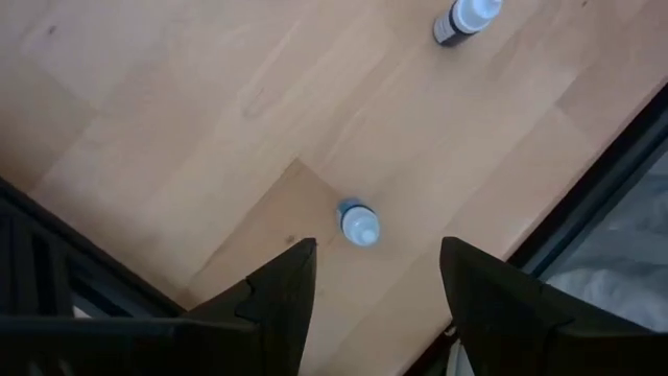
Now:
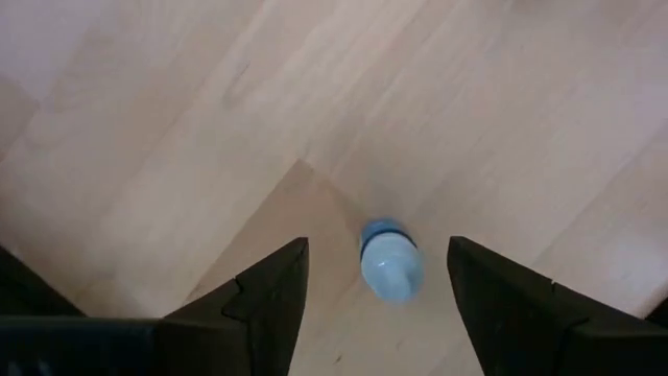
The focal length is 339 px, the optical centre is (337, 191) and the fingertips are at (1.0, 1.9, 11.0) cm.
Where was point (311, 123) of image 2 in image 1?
[305, 134]
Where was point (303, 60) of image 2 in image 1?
[301, 89]
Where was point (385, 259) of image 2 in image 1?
[357, 222]
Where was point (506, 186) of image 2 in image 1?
[429, 175]
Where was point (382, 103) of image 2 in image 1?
[354, 120]
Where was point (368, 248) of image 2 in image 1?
[346, 216]
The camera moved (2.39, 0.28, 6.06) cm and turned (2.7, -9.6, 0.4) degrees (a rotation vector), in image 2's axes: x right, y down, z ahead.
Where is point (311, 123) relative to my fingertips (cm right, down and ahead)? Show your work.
Same point in image 1: (305, 134)
Lens distortion: small
Without the rotation = (305, 134) rotated by (-2.7, 9.6, -0.4) degrees = (362, 150)
Shift in x = 362 - 311 = 51 px
Pixels from centre = 362 - 337 = 25 px
Depth = (focal length * move right - pixels from centre * move ahead) / shift = (339 * 2.39 - 25 * 6.06) / 51 = (810.21 - 151.5) / 51 = 658.71 / 51 = 12.9 cm
Right of the camera = (x - centre x) * depth / focal length = (311 - 337) * 12.9 / 339 = -1.0 cm
Down from the camera = (y - centre y) * depth / focal length = (123 - 191) * 12.9 / 339 = -2.6 cm
From the fingertips = (right, down, depth) - fingertips = (-1.0, -2.6, 12.9) - (1.0, 1.9, 11.0) = (-2.0, -4.5, 1.9) cm
Between the fingers? no
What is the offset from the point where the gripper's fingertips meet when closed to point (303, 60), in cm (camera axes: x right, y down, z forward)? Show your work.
Same point in image 1: (301, 89)
Lens distortion: small
Without the rotation = (301, 89) rotated by (-2.7, 9.6, -0.4) degrees = (357, 107)
Shift in x = 357 - 303 = 54 px
Pixels from centre = 357 - 337 = 20 px
Depth = (focal length * move right - pixels from centre * move ahead) / shift = (339 * 2.39 - 20 * 6.06) / 54 = (810.21 - 121.2) / 54 = 689.01 / 54 = 12.8 cm
Right of the camera = (x - centre x) * depth / focal length = (303 - 337) * 12.8 / 339 = -1.3 cm
Down from the camera = (y - centre y) * depth / focal length = (60 - 191) * 12.8 / 339 = -4.9 cm
From the fingertips = (right, down, depth) - fingertips = (-1.3, -4.9, 12.8) - (1.0, 1.9, 11.0) = (-2.3, -6.8, 1.8) cm
Between the fingers? no
